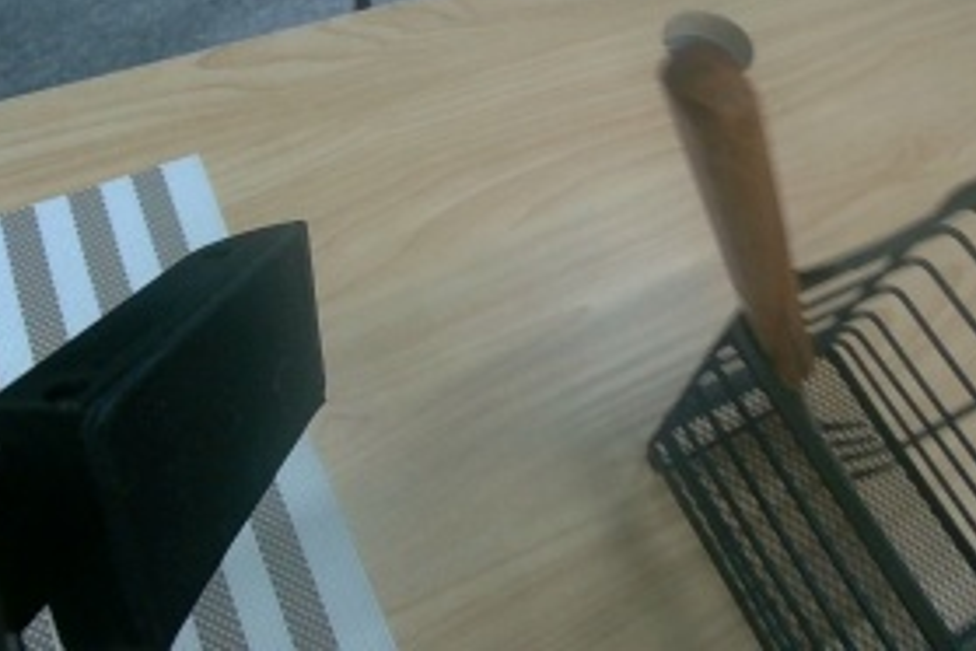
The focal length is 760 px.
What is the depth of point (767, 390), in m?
0.168
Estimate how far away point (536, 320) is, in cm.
29.7
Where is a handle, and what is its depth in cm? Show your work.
Position in the image: (736, 204)
Edges: (707, 212), (782, 196)
Size in pixels = √((782 - 707)² + (212 - 196)²) = 77 px
True size ≈ 1.2 cm
Distance = focal length × true size / size in pixels = 760 × 1.2 / 77 = 11.8 cm
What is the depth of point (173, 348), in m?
0.064
